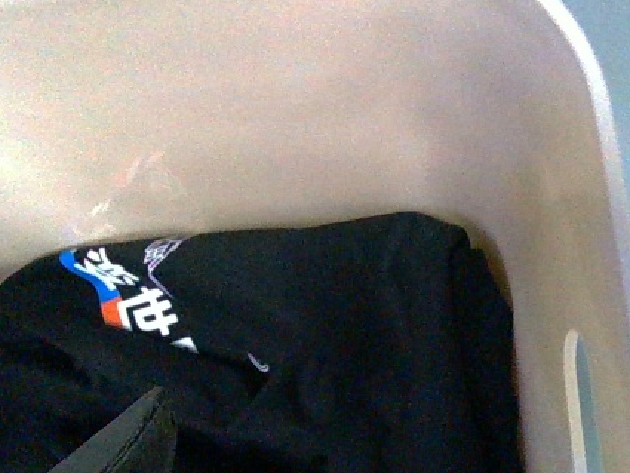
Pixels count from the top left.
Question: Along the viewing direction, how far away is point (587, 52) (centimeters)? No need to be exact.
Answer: It's 11 centimeters away.

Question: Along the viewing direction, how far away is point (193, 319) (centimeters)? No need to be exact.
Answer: It's 28 centimeters away.

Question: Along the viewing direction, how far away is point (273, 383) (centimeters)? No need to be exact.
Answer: It's 26 centimeters away.

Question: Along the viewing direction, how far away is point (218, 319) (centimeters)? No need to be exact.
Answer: It's 28 centimeters away.

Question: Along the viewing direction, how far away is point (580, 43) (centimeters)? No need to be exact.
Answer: It's 11 centimeters away.

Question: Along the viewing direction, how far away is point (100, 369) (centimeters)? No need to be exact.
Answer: It's 28 centimeters away.

